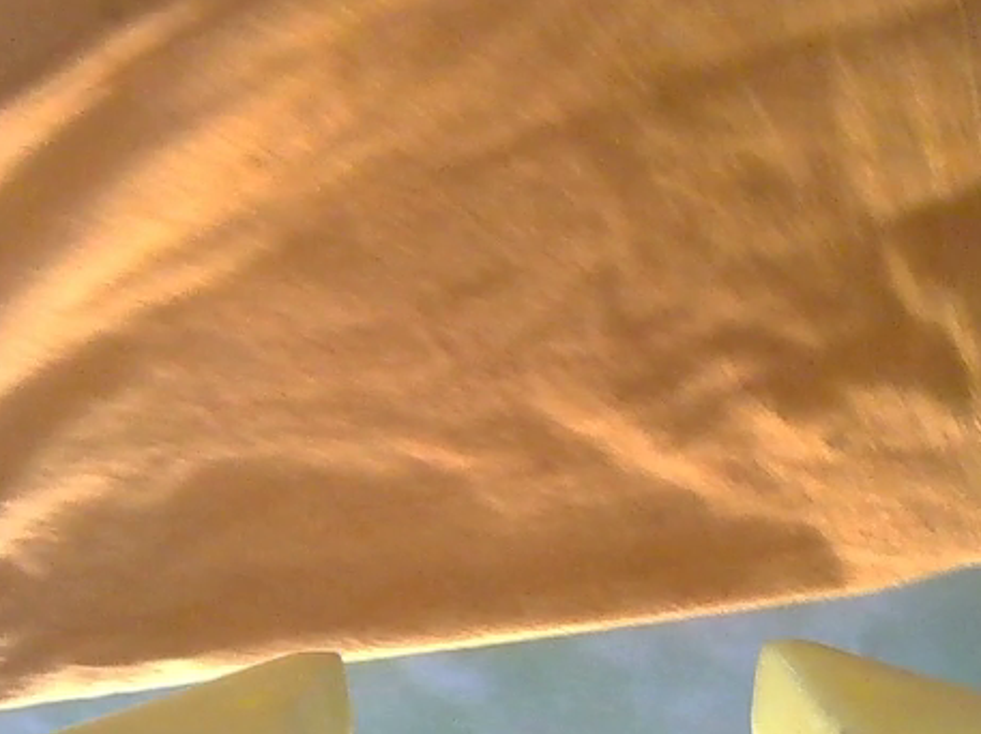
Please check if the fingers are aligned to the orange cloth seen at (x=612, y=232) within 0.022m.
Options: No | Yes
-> No
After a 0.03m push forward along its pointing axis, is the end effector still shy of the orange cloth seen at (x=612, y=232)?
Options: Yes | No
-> Yes
